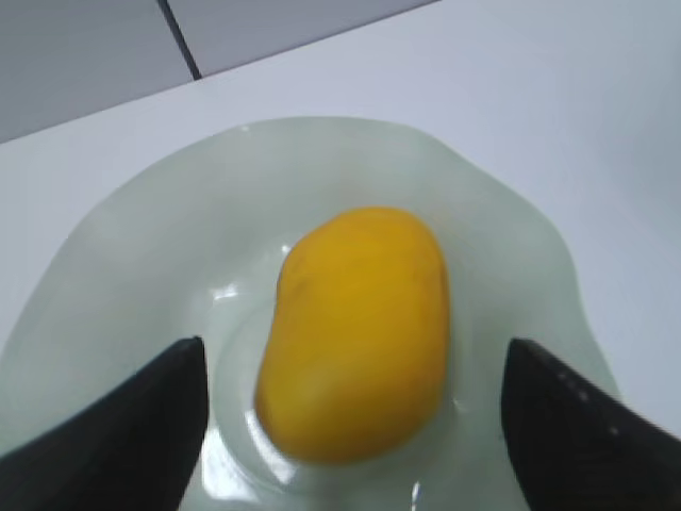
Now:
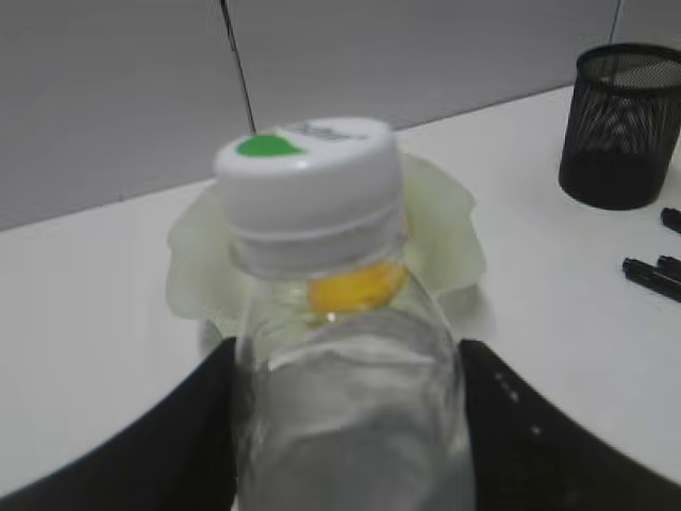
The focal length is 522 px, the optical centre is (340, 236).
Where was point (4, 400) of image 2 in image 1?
out of view
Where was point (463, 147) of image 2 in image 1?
[528, 42]
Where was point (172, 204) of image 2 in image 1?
[52, 161]
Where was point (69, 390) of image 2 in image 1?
out of view
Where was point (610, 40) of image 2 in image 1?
out of view
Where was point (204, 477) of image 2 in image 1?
on the gripper
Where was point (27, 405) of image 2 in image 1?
out of view
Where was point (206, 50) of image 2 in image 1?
out of view
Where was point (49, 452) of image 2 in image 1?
out of view
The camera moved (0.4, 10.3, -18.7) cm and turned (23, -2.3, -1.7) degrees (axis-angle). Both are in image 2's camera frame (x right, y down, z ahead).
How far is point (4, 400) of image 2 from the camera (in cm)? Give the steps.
Same point in image 1: out of view, so can't triangulate
Estimated depth ≈ 34.0 cm
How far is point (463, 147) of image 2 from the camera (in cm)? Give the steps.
Same point in image 1: (528, 42)
Lens distortion: small
Corrected for the turn = (528, 42) rotated by (-23, 2.3, 1.7) degrees = (542, 264)
Shift in y = 264 - 147 = 117 px
Pixels from centre = 264 - 236 = 28 px
Depth = (focal length · move down - pixels from centre · move ahead) / shift = (522 · 10.3 - 28 · (-18.7)) / 117 = (5376.6 - (-523.6)) / 117 = 5900.2 / 117 = 50.4 cm
